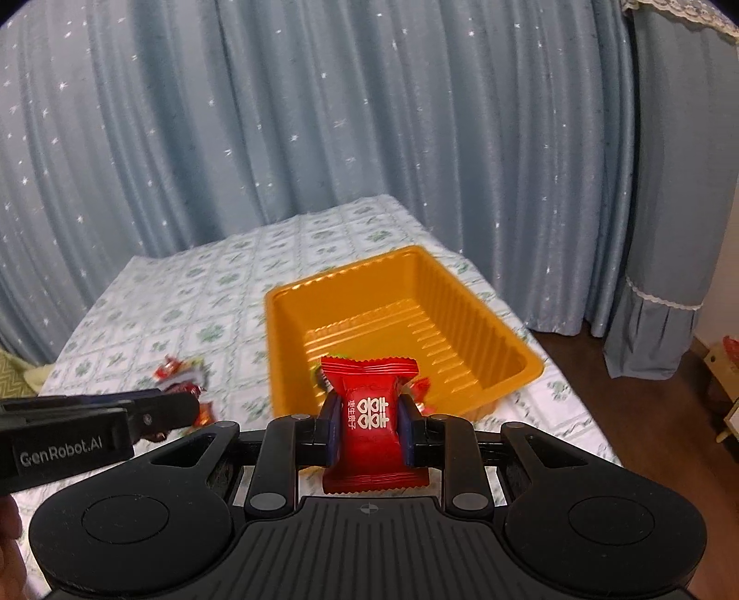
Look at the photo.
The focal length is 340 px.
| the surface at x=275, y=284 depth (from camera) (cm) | 57.9 |
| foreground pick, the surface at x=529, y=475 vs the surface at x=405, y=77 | surface at x=529, y=475 |
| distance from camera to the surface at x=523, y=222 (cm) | 110.2 |
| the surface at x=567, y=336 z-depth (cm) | 137.7 |
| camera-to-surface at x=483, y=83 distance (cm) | 72.3 |
